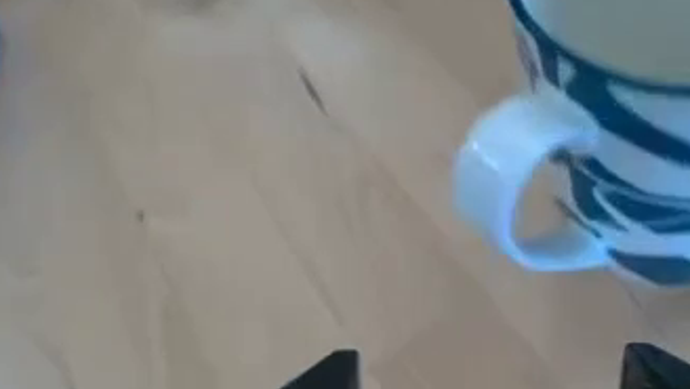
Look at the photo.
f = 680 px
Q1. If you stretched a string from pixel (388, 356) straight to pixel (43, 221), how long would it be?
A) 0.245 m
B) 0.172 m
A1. B

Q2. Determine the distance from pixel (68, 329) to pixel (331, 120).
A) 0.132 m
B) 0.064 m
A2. A

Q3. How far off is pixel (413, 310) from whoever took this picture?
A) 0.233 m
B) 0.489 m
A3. A

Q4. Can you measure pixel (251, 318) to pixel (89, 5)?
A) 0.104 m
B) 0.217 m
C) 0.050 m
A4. B

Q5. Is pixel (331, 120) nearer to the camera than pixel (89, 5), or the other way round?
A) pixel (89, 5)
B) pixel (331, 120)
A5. B

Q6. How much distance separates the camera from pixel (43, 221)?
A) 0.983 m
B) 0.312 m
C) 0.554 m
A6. B

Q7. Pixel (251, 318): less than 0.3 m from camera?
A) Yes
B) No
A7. A

